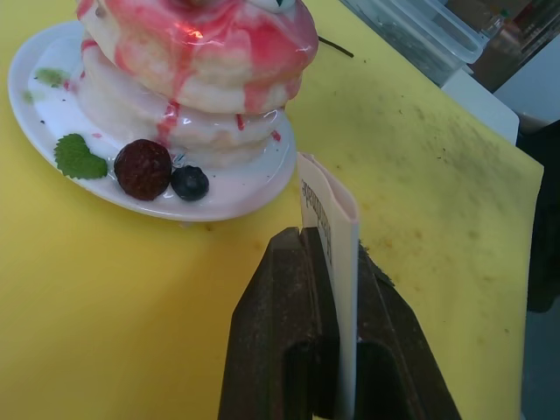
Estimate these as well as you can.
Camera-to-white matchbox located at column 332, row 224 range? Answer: ~6.7cm.
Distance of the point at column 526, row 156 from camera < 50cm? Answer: Yes.
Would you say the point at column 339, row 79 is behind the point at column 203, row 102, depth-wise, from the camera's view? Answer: Yes.
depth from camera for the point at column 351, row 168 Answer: ~21.5cm.
